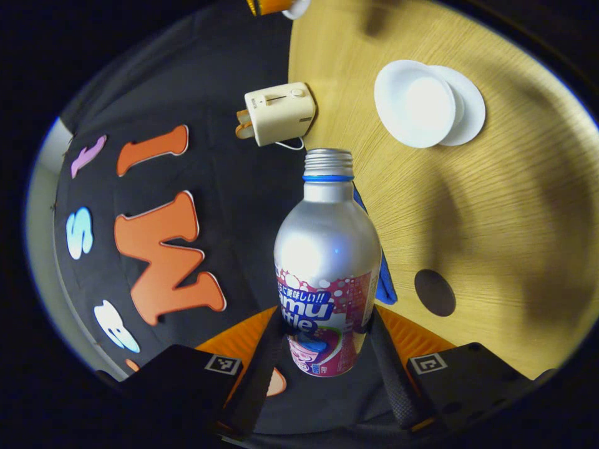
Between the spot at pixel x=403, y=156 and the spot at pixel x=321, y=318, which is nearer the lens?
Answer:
the spot at pixel x=321, y=318
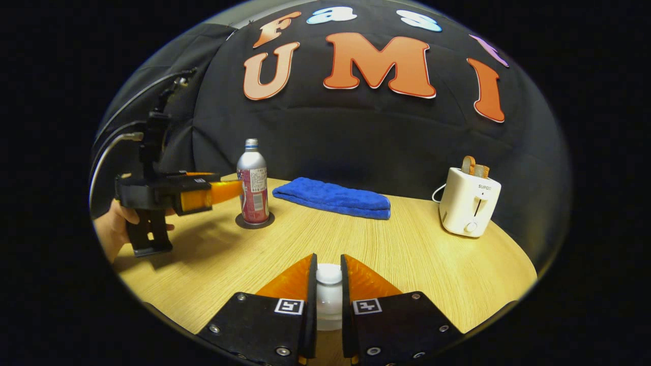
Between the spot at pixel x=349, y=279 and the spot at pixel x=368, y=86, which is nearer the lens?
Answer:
the spot at pixel x=349, y=279
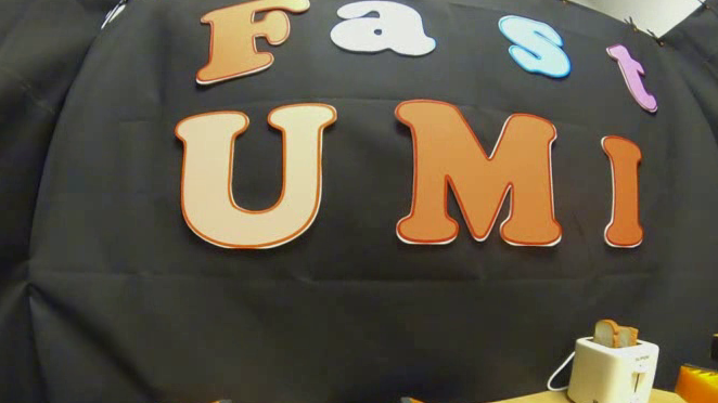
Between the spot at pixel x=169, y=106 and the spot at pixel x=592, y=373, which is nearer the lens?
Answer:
the spot at pixel x=592, y=373
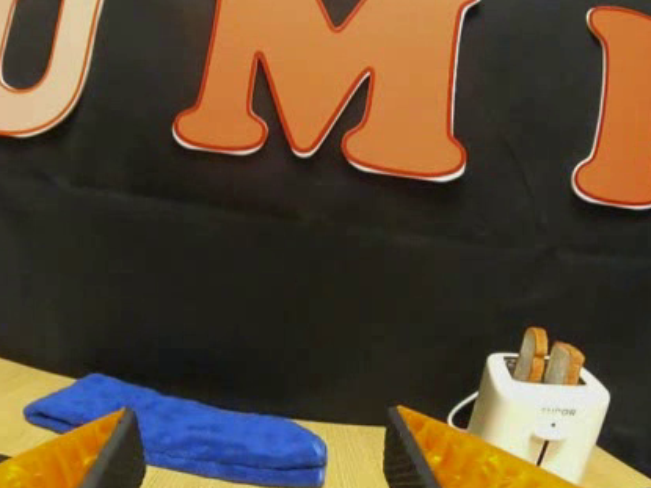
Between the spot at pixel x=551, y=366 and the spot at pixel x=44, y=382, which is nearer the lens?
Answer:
the spot at pixel x=551, y=366
